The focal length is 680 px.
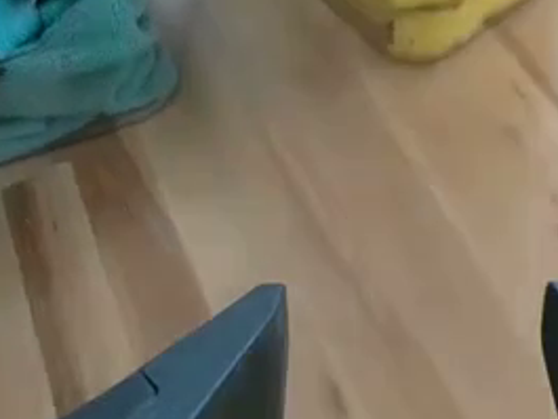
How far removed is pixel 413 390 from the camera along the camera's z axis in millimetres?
320

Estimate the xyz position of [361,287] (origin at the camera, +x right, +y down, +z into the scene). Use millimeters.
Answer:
(43, 40, 350)

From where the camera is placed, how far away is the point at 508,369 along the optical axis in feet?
1.03

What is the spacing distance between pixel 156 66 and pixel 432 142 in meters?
0.17

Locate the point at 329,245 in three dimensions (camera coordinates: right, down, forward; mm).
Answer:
(28, 19, 365)

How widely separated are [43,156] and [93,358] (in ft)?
0.46

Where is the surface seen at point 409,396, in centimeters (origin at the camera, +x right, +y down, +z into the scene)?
(6.2, 8.8, 31.8)

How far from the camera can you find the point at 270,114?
41.5 cm

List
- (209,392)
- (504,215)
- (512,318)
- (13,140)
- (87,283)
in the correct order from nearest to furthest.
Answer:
1. (209,392)
2. (512,318)
3. (504,215)
4. (87,283)
5. (13,140)

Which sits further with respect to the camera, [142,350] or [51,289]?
[51,289]

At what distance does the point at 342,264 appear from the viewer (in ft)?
1.18

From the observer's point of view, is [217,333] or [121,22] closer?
[217,333]

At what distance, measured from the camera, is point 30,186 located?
42.6 cm

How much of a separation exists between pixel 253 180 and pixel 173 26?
0.458 feet

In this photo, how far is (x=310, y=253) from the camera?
365 mm

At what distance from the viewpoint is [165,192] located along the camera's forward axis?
0.40m

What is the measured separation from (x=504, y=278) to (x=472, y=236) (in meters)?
0.03

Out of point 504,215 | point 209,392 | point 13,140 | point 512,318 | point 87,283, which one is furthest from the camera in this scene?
point 13,140

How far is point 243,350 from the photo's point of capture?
3.15 inches

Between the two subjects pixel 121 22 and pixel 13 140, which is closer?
pixel 121 22

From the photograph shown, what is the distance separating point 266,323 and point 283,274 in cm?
27.5

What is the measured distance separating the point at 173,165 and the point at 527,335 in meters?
0.22

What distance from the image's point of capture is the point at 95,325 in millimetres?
373
